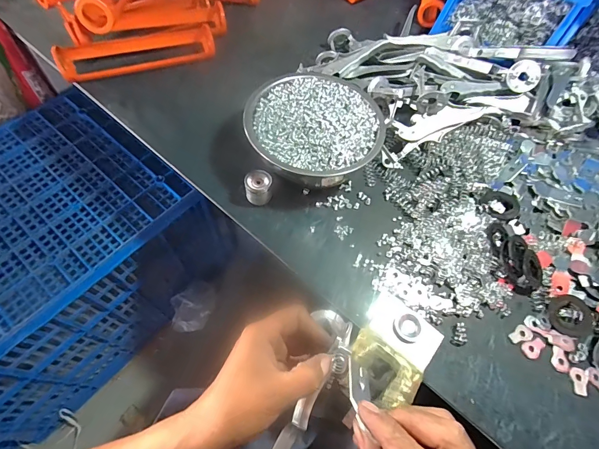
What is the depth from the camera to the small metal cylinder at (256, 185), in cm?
45.0
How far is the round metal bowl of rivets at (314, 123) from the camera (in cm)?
47.6
